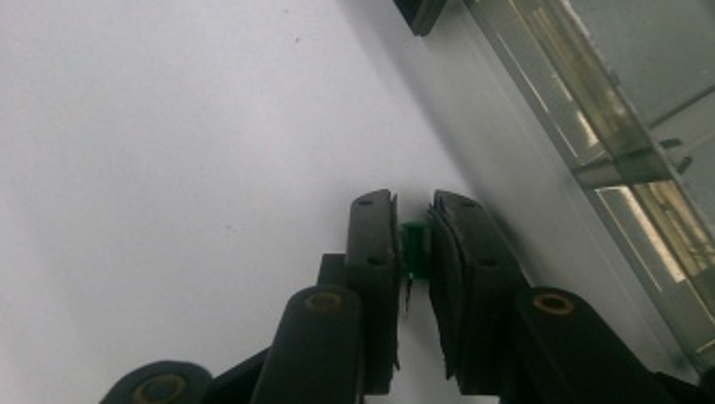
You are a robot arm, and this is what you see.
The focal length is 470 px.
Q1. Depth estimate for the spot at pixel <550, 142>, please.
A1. approx. 10.6 cm

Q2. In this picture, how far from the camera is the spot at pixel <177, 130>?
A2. approx. 11.7 cm

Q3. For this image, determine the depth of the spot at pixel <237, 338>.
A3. approx. 11.5 cm

